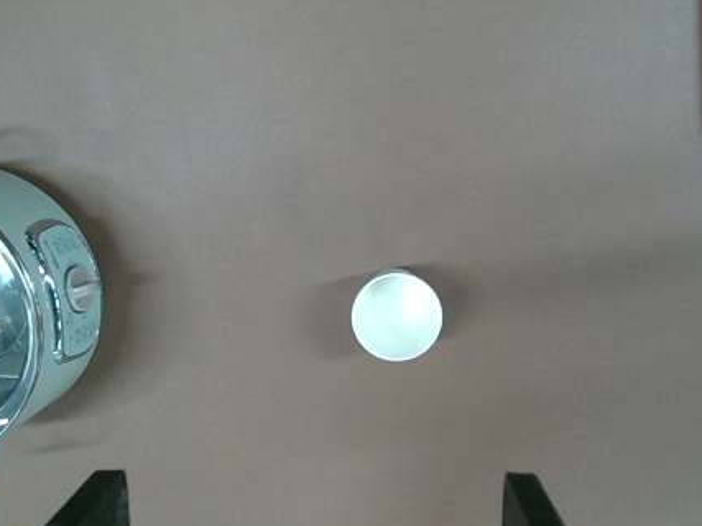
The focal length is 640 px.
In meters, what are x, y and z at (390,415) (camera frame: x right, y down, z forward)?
(0.040, 0.154, 0.644)

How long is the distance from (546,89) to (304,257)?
0.276 meters

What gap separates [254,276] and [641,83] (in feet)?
1.339

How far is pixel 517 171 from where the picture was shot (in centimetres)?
60.2

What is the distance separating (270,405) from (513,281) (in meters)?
0.272

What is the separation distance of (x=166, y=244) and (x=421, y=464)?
1.112 ft

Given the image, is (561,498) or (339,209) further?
(561,498)

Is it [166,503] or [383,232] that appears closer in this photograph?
[383,232]

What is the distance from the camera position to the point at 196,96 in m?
0.599

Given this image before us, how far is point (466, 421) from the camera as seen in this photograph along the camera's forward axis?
642mm

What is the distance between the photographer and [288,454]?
0.654 meters

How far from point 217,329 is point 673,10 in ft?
1.712

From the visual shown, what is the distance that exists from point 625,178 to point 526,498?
0.532 metres

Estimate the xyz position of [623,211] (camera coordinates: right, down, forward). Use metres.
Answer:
(0.260, -0.049, 0.605)

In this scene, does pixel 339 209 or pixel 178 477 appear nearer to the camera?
pixel 339 209

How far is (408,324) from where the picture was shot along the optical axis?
1.872 feet

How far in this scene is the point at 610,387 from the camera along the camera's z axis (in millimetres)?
633

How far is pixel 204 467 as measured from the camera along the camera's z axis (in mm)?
659

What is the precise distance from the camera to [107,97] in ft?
1.973

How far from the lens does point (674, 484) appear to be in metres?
0.647

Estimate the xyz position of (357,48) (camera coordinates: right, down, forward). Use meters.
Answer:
(0.006, -0.198, 0.588)
